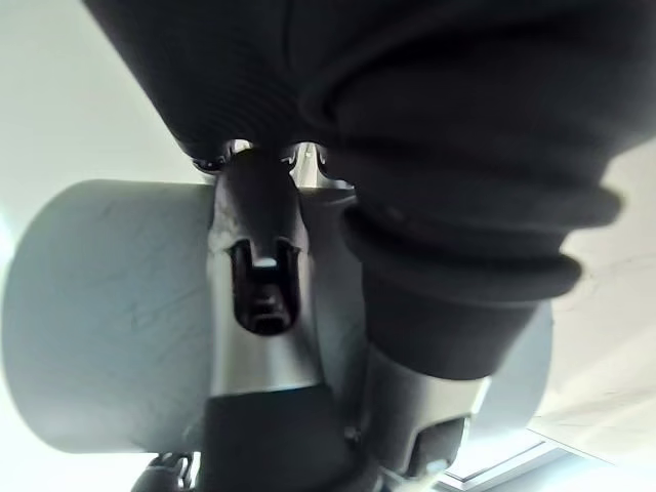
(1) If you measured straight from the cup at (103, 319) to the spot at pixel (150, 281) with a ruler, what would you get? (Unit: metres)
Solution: 0.015
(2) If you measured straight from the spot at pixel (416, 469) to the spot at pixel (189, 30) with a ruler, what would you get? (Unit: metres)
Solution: 0.105
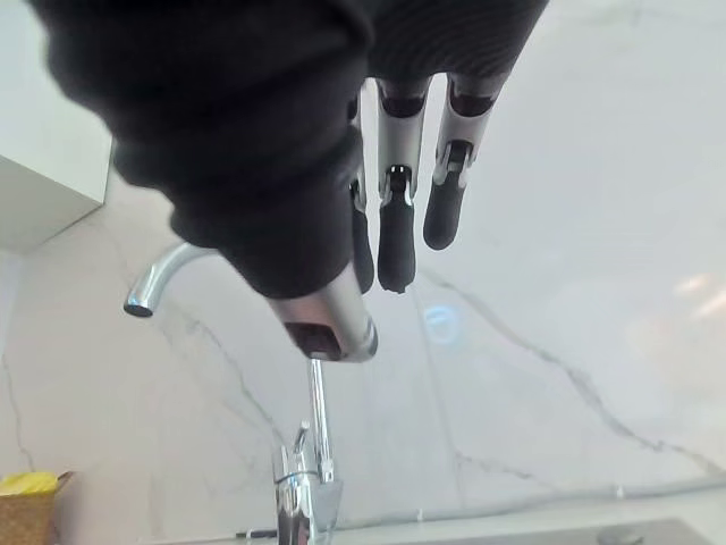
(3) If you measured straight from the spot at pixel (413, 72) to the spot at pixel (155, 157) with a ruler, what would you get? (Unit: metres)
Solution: 0.052
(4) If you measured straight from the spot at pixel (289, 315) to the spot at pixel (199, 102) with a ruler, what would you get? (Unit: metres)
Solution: 0.036
